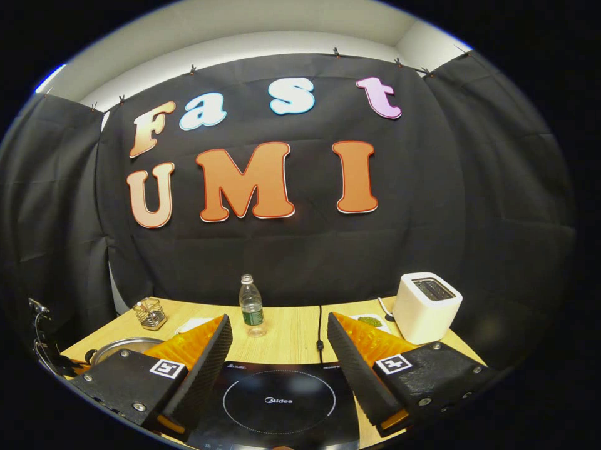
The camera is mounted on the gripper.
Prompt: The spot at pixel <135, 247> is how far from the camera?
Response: About 28.2 in.

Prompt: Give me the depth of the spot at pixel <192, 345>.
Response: About 3.3 in.

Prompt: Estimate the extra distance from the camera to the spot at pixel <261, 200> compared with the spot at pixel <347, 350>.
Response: About 23.3 in.

